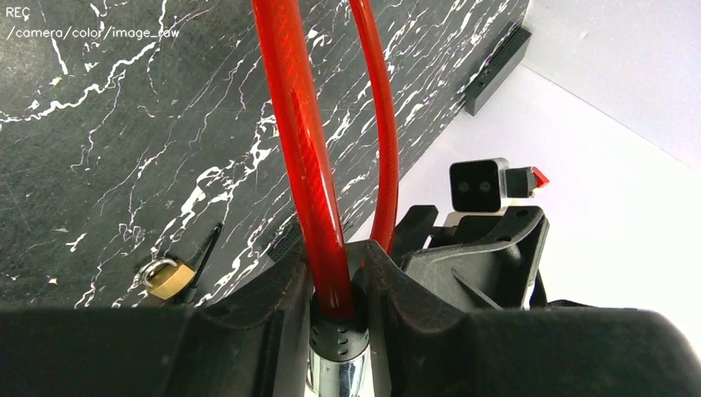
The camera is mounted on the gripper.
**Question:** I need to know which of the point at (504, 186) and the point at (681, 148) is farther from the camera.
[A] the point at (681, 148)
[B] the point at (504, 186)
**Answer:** [A]

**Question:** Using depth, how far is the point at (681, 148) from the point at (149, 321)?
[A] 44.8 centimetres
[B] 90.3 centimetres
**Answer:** [B]

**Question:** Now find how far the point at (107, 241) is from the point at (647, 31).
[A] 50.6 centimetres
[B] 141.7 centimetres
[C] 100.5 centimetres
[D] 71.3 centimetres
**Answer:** [D]

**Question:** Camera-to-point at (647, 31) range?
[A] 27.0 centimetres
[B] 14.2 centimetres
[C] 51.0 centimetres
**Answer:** [C]

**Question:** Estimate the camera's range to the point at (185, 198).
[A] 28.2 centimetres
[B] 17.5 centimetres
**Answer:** [A]

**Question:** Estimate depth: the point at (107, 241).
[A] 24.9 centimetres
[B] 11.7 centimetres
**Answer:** [A]

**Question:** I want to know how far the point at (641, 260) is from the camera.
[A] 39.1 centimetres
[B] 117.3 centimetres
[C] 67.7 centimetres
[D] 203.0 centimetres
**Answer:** [C]

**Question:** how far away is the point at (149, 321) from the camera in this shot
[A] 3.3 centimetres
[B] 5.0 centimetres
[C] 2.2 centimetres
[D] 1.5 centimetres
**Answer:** [A]

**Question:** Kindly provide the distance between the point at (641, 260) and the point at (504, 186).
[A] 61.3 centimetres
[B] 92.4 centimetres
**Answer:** [A]

